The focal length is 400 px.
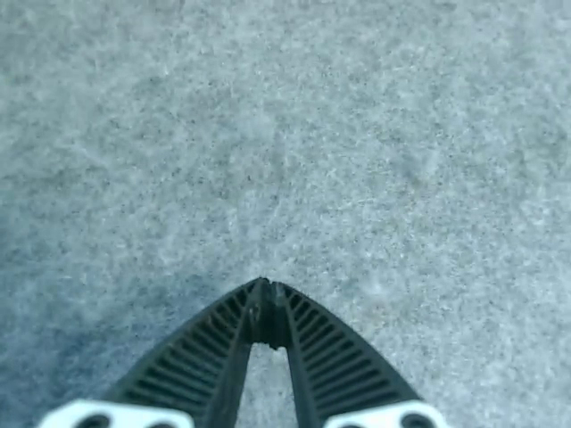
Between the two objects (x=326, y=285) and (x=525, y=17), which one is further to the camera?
(x=525, y=17)

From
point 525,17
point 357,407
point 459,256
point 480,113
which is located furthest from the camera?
point 525,17

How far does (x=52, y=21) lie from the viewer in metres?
0.187

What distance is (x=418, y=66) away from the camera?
0.195m

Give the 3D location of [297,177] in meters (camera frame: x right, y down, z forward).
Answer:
(0.001, -0.015, 0.170)

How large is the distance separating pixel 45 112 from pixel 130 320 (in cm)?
9.8

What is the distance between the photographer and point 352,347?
0.316ft

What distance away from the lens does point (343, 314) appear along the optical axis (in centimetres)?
15.3

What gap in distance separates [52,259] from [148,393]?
9.6 centimetres

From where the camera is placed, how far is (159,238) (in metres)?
0.158

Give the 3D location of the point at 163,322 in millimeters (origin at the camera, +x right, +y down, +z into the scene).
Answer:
(-48, 40, 148)

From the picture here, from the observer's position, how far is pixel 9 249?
0.152 meters

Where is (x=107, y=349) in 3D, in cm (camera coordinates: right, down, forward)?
(-6.7, 4.8, 14.3)

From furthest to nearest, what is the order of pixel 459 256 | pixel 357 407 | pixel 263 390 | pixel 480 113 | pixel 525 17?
pixel 525 17, pixel 480 113, pixel 459 256, pixel 263 390, pixel 357 407

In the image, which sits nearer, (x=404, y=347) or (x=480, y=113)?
(x=404, y=347)

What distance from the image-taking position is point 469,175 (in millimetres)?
178

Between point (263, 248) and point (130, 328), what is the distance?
56mm

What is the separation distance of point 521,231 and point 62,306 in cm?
18.3

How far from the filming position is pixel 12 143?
16.6 cm

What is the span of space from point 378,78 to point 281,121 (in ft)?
0.173

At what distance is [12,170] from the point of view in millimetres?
162

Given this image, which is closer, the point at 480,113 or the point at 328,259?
the point at 328,259
